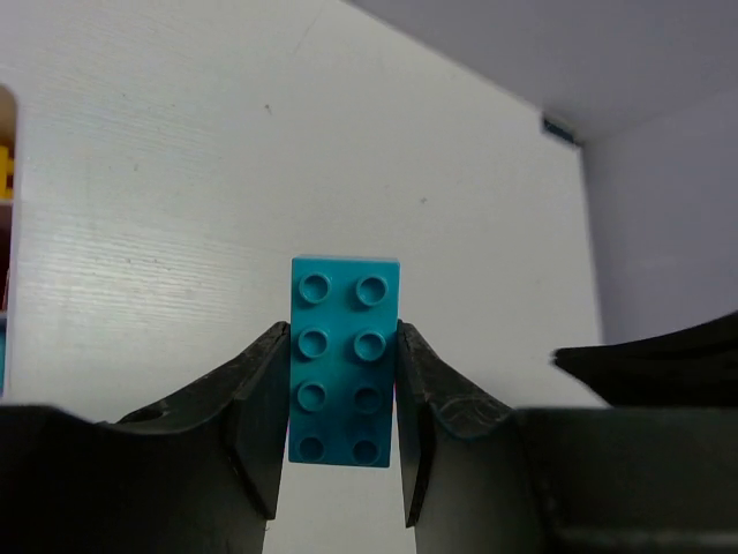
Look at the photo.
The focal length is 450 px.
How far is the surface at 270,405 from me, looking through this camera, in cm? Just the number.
10.6
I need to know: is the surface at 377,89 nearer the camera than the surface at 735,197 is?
yes
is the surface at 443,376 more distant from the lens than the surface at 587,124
no
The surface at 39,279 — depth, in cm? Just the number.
30.0
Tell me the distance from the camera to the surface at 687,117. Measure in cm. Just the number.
71.6
